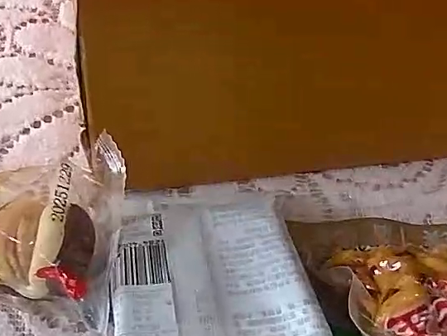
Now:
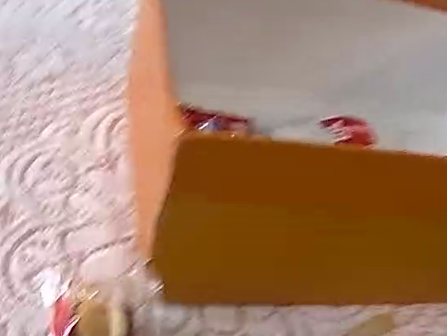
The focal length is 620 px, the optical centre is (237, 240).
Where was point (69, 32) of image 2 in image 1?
out of view
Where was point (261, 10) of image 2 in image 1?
out of view
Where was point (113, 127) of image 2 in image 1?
out of view
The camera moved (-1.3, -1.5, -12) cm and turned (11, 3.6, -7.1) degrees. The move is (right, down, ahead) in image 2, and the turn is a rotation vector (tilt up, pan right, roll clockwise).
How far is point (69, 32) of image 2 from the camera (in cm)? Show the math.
Same point in image 1: out of view, so can't triangulate
Depth ≈ 50.3 cm
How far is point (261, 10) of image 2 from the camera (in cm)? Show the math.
Same point in image 1: out of view, so can't triangulate
Depth ≈ 43.7 cm
